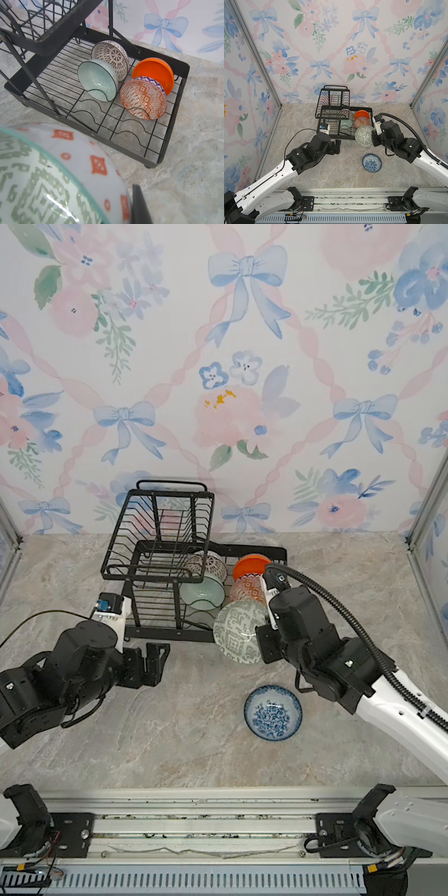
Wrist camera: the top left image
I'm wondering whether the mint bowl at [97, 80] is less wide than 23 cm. yep
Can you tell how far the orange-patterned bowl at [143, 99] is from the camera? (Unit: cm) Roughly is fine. 38 cm
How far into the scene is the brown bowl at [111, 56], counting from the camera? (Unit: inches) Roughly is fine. 14 in
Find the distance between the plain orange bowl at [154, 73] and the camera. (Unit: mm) 370 mm
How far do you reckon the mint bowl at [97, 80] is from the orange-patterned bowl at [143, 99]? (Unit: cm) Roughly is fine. 14 cm
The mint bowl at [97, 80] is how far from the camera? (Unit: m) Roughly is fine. 0.39 m
